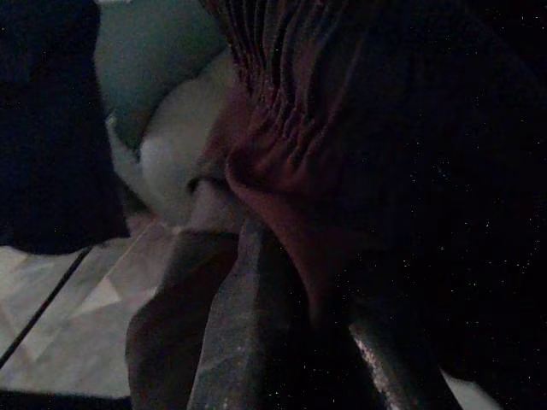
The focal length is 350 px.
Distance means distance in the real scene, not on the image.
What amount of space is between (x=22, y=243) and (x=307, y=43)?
20.73 inches

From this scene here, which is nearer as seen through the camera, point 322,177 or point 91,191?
point 322,177

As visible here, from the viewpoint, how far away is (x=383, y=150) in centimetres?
7.5

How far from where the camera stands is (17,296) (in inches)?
36.42

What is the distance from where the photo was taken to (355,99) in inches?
2.78

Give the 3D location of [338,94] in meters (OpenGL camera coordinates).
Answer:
(0.013, 0.023, -0.071)

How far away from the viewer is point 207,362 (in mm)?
56

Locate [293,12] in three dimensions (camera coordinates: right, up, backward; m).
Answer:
(0.004, 0.042, -0.074)

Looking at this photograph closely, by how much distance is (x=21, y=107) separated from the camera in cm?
36.2

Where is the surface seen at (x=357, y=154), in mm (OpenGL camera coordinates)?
(18, 11, -75)

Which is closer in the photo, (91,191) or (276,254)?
(276,254)

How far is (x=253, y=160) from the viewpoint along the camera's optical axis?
0.087 meters

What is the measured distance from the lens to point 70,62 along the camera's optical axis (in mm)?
373

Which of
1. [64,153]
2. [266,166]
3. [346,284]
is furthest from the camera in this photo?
[64,153]

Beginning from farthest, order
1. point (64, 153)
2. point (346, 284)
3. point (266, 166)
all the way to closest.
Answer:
point (64, 153) → point (266, 166) → point (346, 284)

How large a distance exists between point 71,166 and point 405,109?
0.464 meters

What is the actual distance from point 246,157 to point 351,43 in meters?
0.037

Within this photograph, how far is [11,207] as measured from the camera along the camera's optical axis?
0.421 metres

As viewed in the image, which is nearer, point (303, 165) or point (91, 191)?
point (303, 165)

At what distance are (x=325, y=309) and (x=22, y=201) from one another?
19.08 inches

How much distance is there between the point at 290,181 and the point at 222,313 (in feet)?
0.105

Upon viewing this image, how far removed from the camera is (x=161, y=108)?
2.010 feet

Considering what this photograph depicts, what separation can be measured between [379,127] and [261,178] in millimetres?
29
